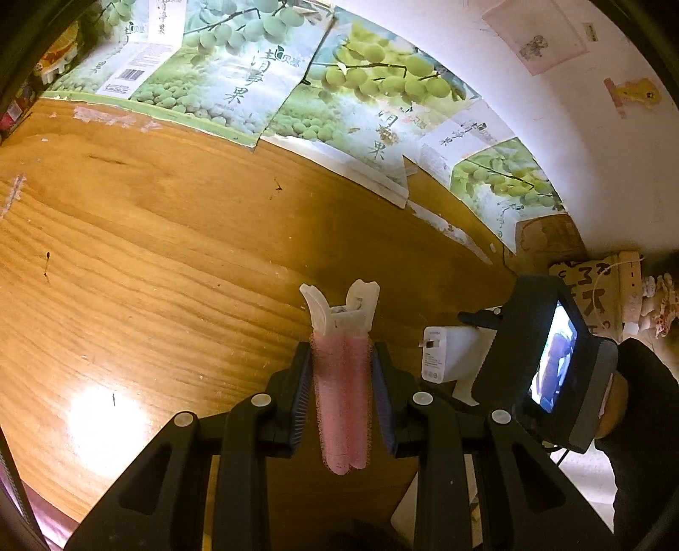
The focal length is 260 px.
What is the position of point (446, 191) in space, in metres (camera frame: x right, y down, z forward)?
(0.126, -0.109, 0.278)

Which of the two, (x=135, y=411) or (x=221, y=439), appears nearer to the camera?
(x=221, y=439)

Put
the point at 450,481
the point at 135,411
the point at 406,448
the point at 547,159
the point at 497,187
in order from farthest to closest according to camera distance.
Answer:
the point at 497,187, the point at 547,159, the point at 135,411, the point at 406,448, the point at 450,481

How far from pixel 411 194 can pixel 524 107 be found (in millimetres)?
159

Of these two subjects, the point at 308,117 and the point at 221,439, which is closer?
the point at 221,439

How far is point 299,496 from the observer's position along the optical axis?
0.582 feet

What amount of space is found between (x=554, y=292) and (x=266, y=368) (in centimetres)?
21.3

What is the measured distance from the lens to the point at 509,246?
1.066ft

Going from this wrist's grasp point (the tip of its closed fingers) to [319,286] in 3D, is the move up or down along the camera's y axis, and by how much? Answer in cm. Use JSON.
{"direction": "up", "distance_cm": 3.3}

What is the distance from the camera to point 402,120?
24.1 cm

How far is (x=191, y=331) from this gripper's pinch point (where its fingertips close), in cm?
11.0

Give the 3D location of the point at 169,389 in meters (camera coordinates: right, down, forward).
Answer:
(-0.124, 0.077, 0.149)

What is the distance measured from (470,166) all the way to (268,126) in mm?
239

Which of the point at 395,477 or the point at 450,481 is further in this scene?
the point at 395,477

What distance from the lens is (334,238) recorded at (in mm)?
213

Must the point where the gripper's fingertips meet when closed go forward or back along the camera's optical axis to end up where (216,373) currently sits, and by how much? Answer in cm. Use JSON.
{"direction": "forward", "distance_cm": 3.5}

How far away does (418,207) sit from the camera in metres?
0.256

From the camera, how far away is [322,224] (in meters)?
0.210

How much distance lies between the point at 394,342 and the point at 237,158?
8.21 inches

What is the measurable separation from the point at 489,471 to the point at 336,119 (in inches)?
11.11

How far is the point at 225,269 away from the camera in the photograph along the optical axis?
0.176 metres

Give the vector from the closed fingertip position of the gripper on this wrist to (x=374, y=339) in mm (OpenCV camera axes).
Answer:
(30, 14, 90)

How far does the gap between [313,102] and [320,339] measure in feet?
0.760

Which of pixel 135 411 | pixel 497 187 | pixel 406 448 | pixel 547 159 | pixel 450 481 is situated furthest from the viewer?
pixel 497 187

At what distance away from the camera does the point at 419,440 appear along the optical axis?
0.207 ft

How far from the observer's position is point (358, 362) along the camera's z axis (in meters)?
0.114

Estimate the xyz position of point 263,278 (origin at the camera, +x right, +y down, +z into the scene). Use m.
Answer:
(-0.057, -0.004, 0.187)
